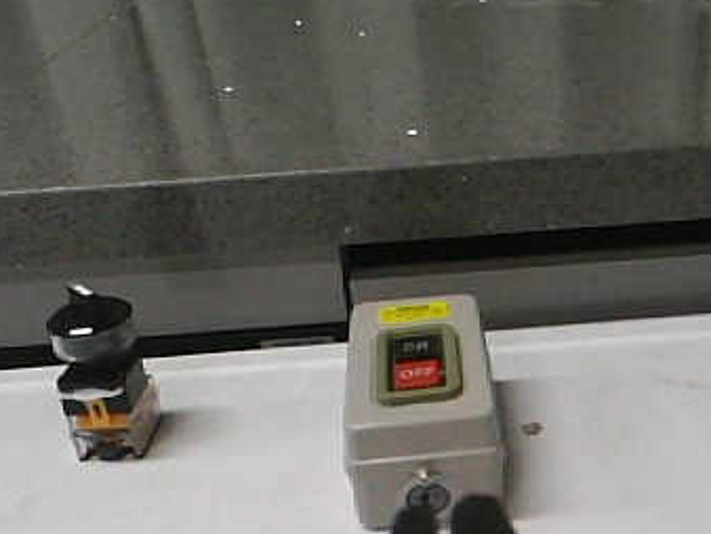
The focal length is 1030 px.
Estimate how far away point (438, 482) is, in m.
0.385
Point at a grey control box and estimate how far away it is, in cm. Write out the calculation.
Pixel: (419, 404)
Opposite edges: (343, 417), (494, 404)
Size in pixels = sqrt((494 - 343)**2 + (417 - 404)**2) = 152 px
True size ~ 5.6 cm
Depth = focal length * true size / size in pixels = 1030 * 5.6 / 152 = 37.9 cm
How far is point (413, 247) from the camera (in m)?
0.527
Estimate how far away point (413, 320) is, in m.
0.439
